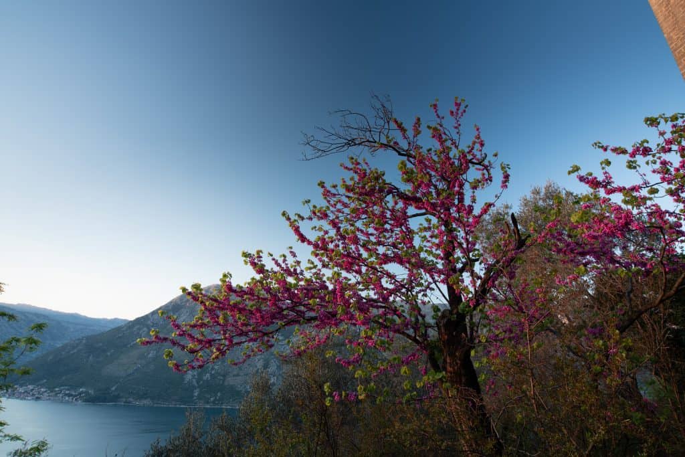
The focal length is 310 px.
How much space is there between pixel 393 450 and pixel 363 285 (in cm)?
802

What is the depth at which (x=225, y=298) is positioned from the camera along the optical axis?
7.45 meters

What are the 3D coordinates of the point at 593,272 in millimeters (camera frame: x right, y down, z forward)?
(8054, 1416, 9867)

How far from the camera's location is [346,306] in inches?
258

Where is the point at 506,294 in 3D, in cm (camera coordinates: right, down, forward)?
(416, 167, 783)

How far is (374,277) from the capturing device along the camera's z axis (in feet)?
23.0

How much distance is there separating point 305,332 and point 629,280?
932 cm

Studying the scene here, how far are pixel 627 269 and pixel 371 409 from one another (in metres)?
10.5

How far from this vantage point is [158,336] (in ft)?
23.8

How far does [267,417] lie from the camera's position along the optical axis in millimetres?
9555

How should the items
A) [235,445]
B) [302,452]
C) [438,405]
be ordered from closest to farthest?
1. [438,405]
2. [302,452]
3. [235,445]

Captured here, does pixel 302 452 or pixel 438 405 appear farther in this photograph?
pixel 302 452

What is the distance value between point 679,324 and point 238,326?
42.5 ft

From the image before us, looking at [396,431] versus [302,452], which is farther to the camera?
[302,452]

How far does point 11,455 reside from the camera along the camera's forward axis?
31.0 meters

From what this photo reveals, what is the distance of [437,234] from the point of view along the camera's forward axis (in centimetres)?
764

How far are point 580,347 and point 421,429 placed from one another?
155 inches

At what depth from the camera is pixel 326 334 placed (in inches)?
330

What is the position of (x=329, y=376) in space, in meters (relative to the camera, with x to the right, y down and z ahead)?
(-0.96, 10.90, 22.69)

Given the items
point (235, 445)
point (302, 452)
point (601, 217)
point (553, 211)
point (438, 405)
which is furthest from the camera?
point (235, 445)

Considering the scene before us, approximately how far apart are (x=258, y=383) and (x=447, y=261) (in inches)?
1058

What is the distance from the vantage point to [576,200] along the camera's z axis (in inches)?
297
